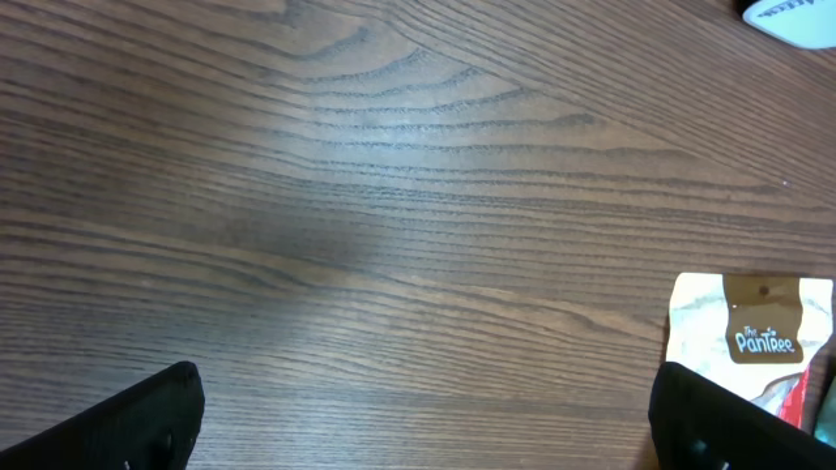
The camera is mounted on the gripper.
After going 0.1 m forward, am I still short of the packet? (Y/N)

Y.

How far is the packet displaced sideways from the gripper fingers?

0.254 m right.

